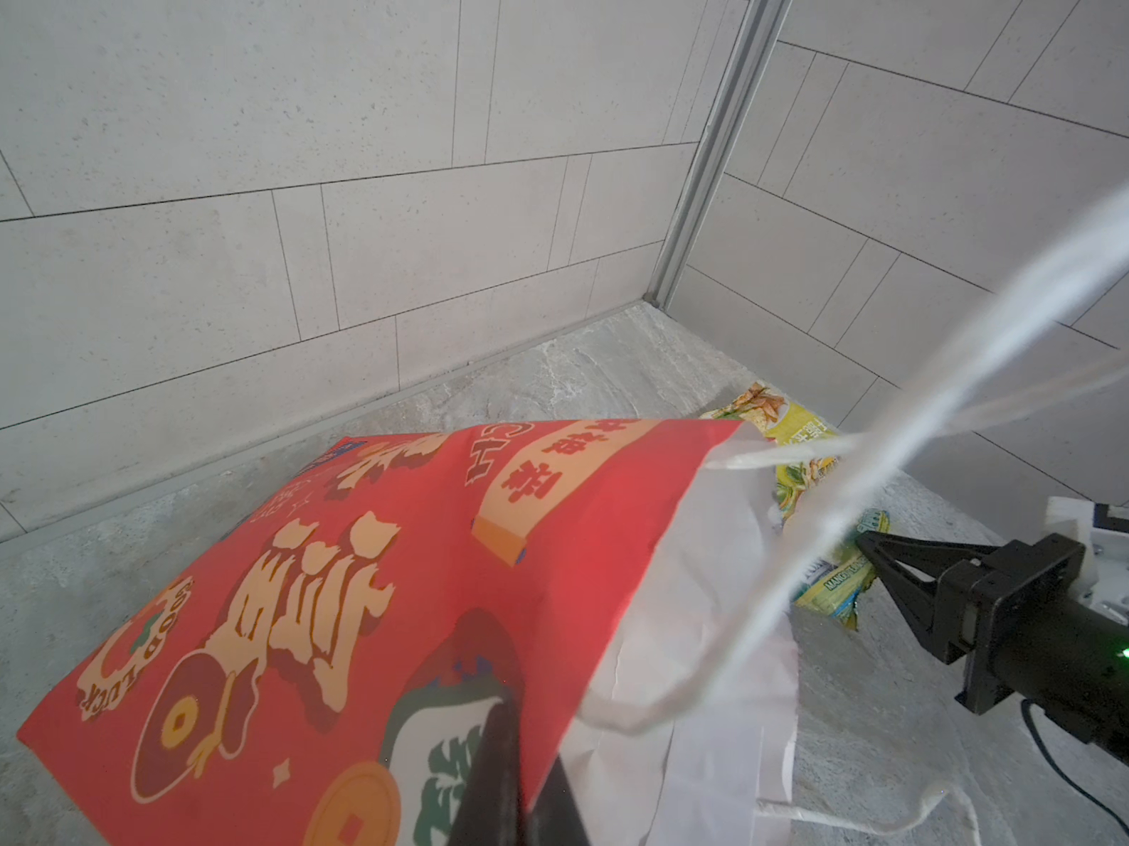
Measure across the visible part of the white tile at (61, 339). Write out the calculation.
Physical size: about 12.1 cm
Edges: (38, 219), (74, 405)
Size in the image = sqrt((74 - 38)^2 + (405 - 219)^2) = 189 px
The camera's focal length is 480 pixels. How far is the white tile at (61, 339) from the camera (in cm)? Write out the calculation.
Depth = focal length * physical size / size in the image = 480 * 12.1 / 189 = 30.7 cm
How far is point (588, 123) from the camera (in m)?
0.512
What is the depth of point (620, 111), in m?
0.534
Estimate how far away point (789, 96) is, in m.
0.596
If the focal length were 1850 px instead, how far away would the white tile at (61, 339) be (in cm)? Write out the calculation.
Depth = focal length * physical size / size in the image = 1850 * 12.1 / 189 = 118.4 cm
